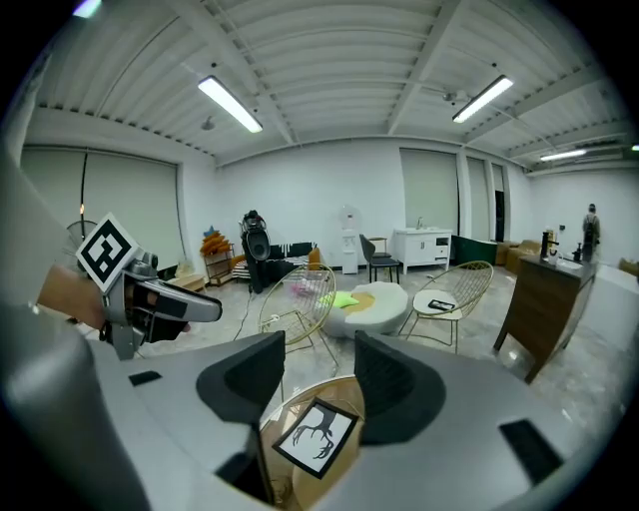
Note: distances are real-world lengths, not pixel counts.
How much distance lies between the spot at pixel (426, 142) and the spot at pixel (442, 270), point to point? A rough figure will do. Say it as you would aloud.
Two hundred seventy centimetres
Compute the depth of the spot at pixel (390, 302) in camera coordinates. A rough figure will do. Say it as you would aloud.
One hundred sixteen centimetres
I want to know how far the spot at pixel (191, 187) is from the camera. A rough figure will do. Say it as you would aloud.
Two hundred twenty-one centimetres
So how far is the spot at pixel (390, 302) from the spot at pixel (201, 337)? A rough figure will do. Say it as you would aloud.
One hundred eighty-eight centimetres
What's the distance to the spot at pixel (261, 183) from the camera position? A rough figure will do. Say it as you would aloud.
Two hundred eighty-five centimetres
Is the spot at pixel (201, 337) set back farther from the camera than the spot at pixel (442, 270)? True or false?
False
